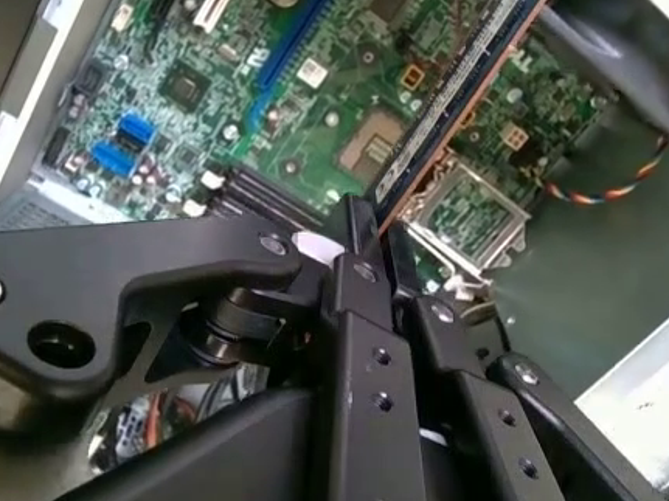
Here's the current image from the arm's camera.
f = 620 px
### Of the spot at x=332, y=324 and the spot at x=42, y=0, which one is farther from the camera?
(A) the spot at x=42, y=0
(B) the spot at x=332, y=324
A

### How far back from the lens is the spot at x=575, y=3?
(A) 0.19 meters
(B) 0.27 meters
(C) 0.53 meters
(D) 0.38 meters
A

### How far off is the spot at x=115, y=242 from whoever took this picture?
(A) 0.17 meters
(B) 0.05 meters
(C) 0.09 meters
C

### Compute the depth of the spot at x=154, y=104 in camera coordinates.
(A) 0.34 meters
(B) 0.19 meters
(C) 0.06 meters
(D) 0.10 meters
A

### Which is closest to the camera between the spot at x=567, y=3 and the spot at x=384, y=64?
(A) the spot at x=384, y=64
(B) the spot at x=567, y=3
B

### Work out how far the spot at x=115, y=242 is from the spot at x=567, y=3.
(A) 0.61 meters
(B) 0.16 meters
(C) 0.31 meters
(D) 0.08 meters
B

